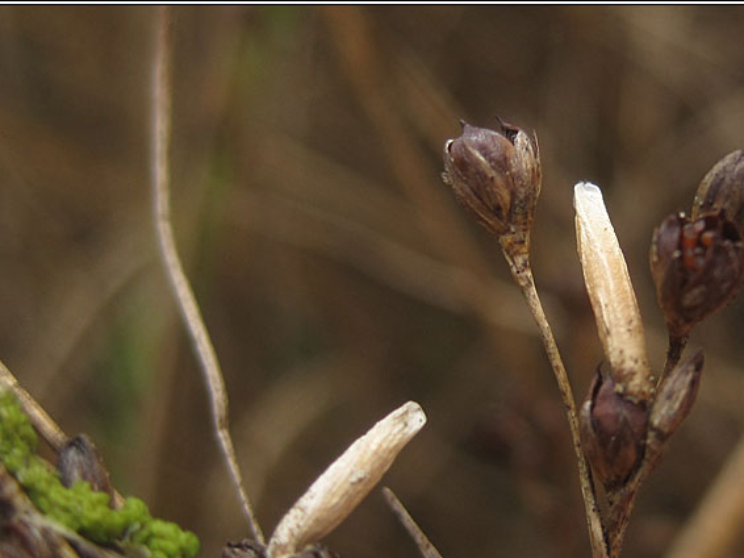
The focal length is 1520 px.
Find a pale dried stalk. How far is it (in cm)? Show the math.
Pixel: (174, 258)
Endpoints: (158, 9), (256, 538)
Span in the image = sqrt((256 - 158)**2 + (538 - 9)**2) = 538 px
Physical span ~ 1.5 cm
Depth = focal length * physical span / span in the image = 1520 * 1.5 / 538 = 4.2 cm
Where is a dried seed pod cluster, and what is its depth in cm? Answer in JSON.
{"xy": [685, 303], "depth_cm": 3.6}
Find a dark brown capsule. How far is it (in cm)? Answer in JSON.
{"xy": [696, 269], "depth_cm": 3.6}
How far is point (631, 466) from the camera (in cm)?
3.6
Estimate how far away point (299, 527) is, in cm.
3.5
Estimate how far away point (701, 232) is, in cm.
3.6
